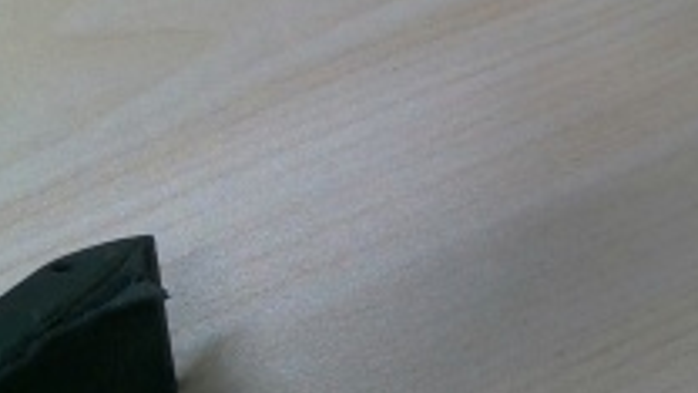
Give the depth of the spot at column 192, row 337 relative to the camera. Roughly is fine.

Roughly 0.10 meters.

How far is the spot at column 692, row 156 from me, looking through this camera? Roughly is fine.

Roughly 0.11 meters.

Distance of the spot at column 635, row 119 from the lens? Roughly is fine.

Roughly 0.11 meters.

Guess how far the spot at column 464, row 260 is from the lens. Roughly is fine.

Roughly 0.10 meters.

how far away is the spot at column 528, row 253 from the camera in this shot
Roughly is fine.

Roughly 0.10 meters.

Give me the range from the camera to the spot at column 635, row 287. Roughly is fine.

Roughly 0.10 meters.

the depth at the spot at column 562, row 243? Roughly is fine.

Roughly 0.10 meters.

